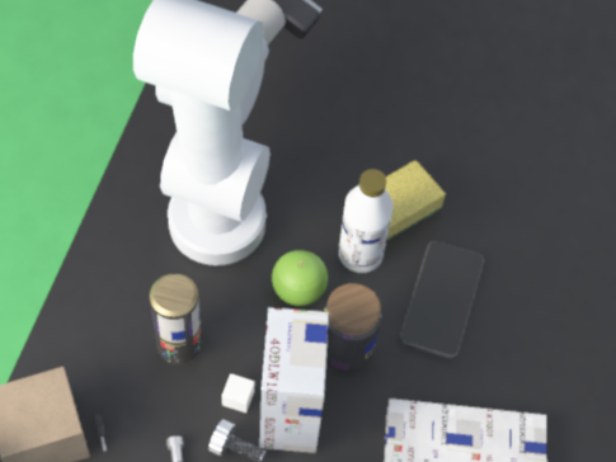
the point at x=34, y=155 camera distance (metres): 2.4
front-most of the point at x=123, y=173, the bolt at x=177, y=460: bolt at x=177, y=460
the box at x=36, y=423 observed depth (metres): 1.3
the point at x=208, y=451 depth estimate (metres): 1.4
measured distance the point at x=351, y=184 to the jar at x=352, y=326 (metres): 0.3
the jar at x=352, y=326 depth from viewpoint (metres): 1.4
